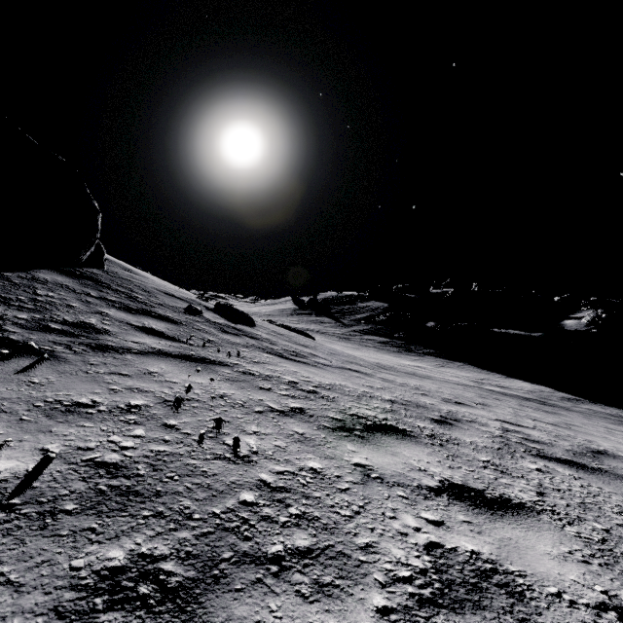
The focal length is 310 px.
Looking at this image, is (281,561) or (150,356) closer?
(281,561)

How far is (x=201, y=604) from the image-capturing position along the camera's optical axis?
0.90m

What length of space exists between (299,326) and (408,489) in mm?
36414

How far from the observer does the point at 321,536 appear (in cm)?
129

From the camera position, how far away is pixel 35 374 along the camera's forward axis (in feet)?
6.98

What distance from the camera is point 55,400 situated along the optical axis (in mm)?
1848

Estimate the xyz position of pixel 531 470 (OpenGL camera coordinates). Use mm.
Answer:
(2009, -1457, -2852)

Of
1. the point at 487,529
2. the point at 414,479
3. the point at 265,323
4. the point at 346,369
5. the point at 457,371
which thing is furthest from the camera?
the point at 457,371

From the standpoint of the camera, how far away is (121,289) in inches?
250

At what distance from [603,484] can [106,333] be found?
5437mm

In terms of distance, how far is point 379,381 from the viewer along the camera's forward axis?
6.27 metres

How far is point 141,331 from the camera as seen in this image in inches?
166

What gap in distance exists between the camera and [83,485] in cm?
124

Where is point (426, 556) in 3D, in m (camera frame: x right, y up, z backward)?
(0.49, -1.04, -1.33)

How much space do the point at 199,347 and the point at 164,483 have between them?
3.25 m

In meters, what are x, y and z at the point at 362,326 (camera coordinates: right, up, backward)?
(6.87, -2.03, -41.88)

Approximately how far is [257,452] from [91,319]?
332 centimetres

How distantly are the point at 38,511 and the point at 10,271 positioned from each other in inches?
209

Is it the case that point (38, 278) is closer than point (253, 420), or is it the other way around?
point (253, 420)

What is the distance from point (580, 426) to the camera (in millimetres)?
7941

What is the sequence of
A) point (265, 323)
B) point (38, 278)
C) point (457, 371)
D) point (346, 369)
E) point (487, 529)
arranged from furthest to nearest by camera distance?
point (457, 371)
point (265, 323)
point (346, 369)
point (38, 278)
point (487, 529)

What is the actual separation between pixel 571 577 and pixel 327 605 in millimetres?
1217

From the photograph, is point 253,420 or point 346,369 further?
point 346,369
